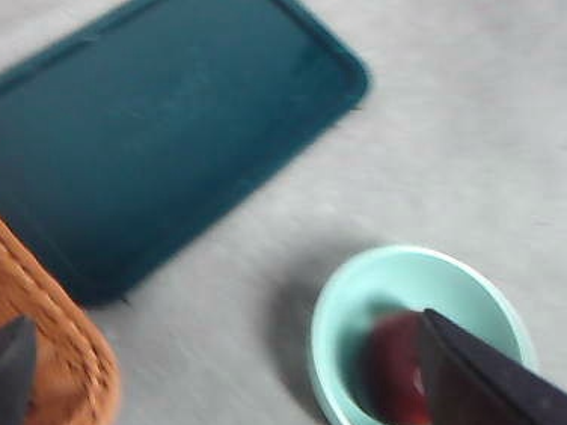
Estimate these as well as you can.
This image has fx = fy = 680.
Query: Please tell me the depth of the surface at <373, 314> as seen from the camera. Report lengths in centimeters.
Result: 42.2 cm
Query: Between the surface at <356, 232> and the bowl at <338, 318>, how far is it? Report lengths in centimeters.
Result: 6.5 cm
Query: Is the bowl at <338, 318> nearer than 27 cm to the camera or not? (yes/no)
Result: no
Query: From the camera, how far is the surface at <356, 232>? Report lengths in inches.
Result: 17.8 in
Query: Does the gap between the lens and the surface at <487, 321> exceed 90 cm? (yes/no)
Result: no
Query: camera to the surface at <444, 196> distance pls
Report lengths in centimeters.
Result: 48.0 cm
